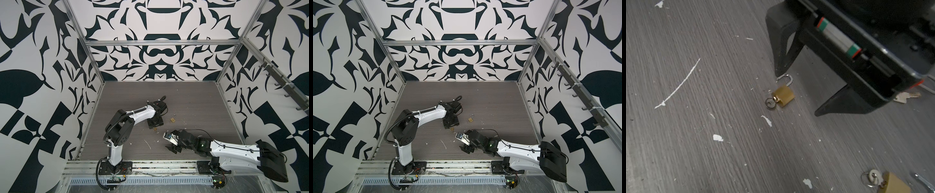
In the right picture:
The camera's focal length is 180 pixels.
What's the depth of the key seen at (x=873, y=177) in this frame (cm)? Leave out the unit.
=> 22.1
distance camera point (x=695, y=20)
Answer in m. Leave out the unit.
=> 0.230
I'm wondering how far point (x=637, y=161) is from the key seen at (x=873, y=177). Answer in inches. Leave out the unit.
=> 9.9
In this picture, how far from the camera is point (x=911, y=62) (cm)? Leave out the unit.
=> 11.7
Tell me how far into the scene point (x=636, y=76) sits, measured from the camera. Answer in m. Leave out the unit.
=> 0.166
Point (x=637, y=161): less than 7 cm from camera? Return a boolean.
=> false
